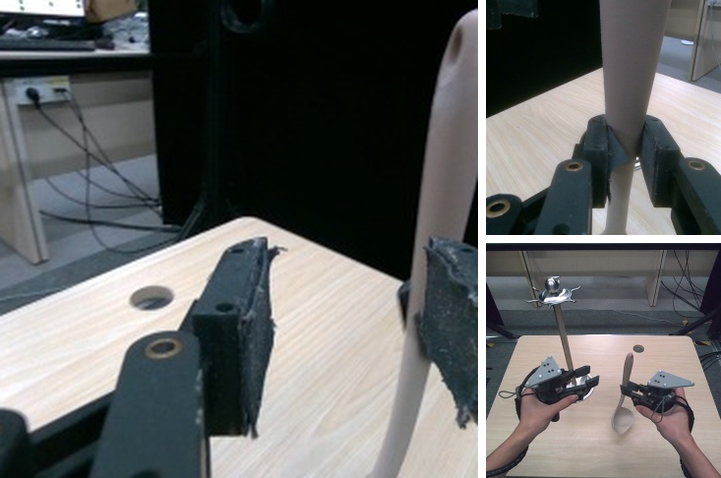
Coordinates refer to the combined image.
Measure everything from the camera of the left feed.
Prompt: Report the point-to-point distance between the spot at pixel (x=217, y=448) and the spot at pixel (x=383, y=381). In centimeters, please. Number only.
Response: 17.4

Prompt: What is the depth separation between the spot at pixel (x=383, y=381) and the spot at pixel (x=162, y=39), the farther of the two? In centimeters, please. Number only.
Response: 88.1

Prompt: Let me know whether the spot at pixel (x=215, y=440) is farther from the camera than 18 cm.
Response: yes

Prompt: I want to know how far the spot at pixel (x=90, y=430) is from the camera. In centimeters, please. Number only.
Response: 6.9

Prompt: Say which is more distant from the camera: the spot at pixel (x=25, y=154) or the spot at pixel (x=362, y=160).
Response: spot at pixel (x=25, y=154)

